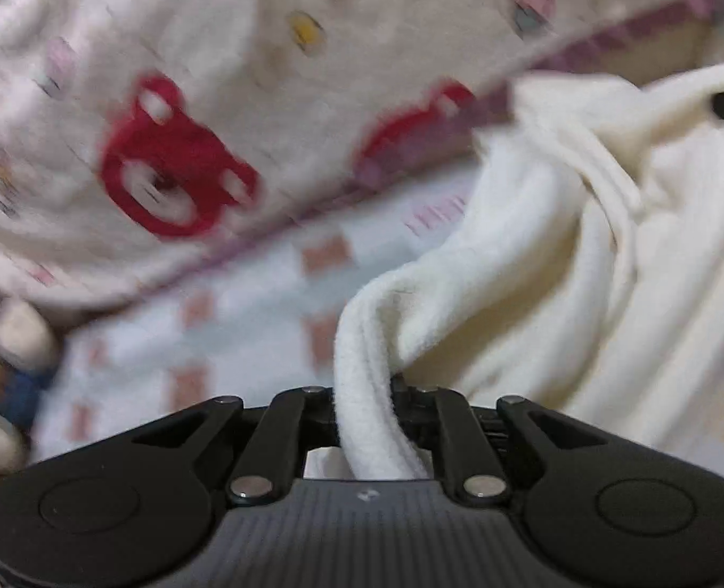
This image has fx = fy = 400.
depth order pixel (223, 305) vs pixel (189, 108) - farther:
pixel (223, 305)
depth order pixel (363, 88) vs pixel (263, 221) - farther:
pixel (263, 221)
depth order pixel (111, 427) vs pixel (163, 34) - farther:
pixel (111, 427)
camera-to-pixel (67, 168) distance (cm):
44
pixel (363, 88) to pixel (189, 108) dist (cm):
22
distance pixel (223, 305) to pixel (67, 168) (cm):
33
